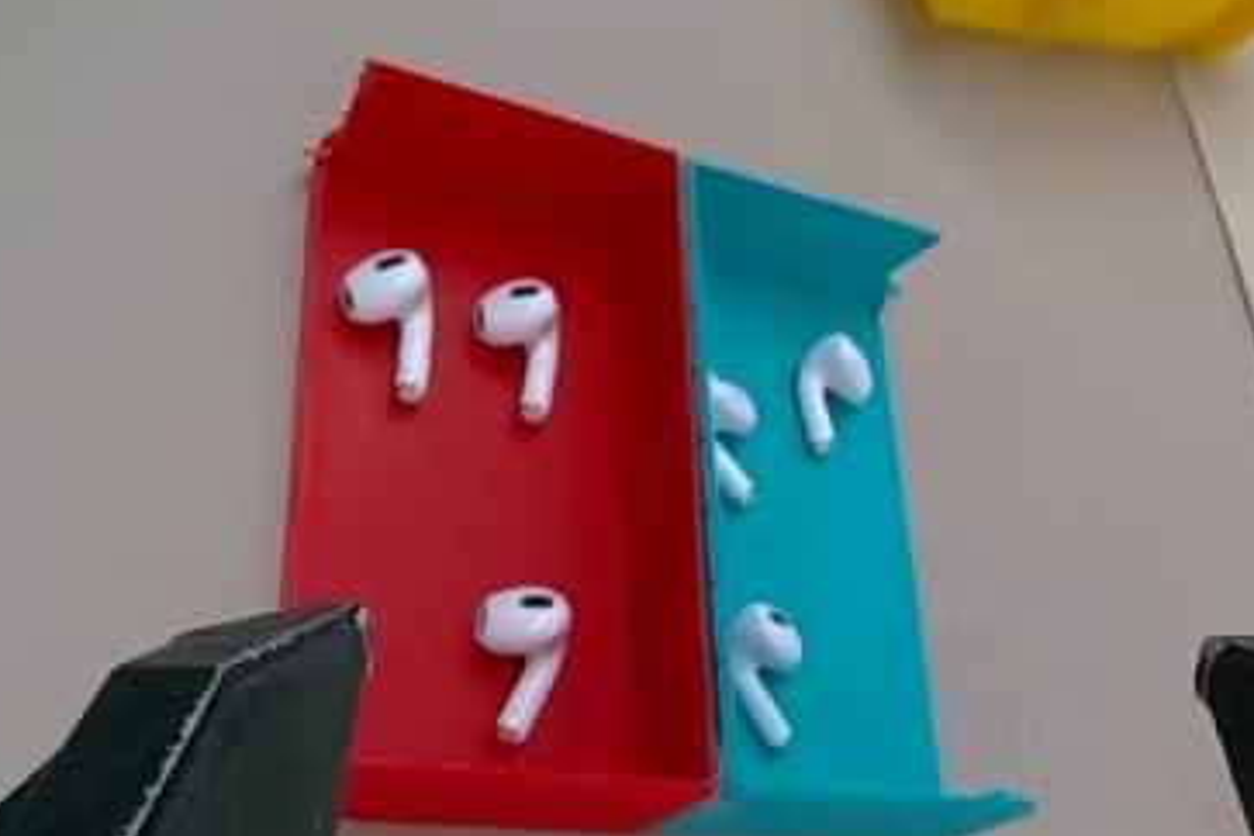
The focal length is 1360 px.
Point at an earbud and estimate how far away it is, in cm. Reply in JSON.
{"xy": [516, 623], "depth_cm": 26.0}
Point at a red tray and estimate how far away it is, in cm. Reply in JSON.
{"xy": [447, 502], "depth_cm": 27.6}
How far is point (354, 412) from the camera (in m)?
0.273
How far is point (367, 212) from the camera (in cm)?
29.4
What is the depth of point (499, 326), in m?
0.289
